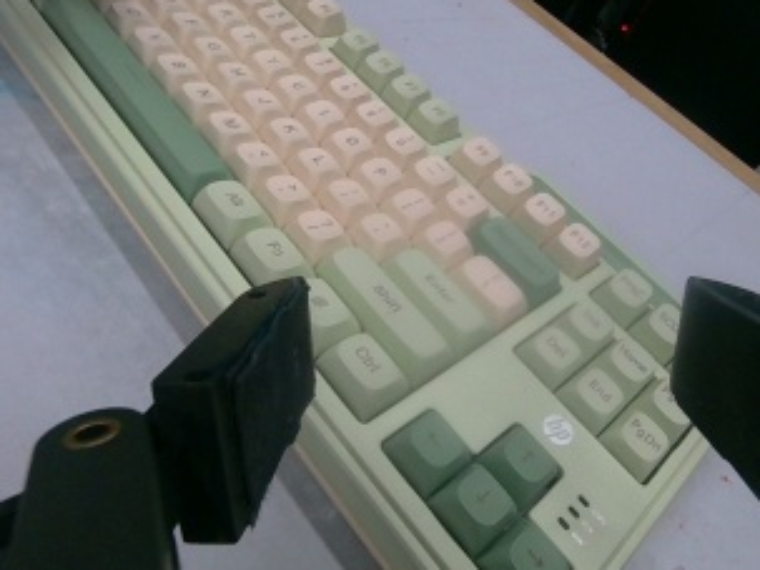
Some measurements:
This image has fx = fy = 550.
In this image, which is closer: the Ctrl key at (357, 365) or the darker green space bar at (154, 116)?
[A] the Ctrl key
[B] the darker green space bar

[A] the Ctrl key

How much distance separates the camera from the keyboard at (500, 445)?
[A] 41.4 cm
[B] 15.3 cm
[C] 25.2 cm

[B] 15.3 cm

Planning a pinch grasp on the Ctrl key at (357, 365): how wide is it (centimeters)?

1.7 cm

